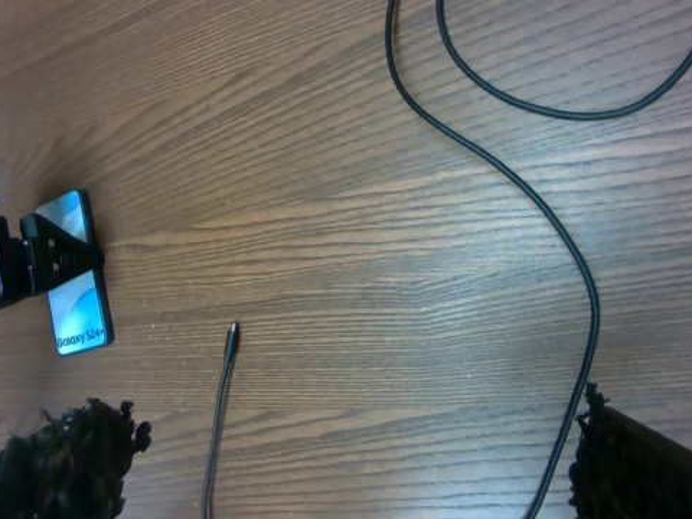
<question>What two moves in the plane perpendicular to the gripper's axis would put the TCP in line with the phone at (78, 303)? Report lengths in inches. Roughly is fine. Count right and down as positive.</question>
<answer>[-11, 6]</answer>
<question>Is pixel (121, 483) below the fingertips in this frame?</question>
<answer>yes</answer>
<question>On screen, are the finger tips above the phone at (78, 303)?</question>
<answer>no</answer>
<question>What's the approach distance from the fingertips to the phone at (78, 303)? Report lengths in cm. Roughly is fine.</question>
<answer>32</answer>
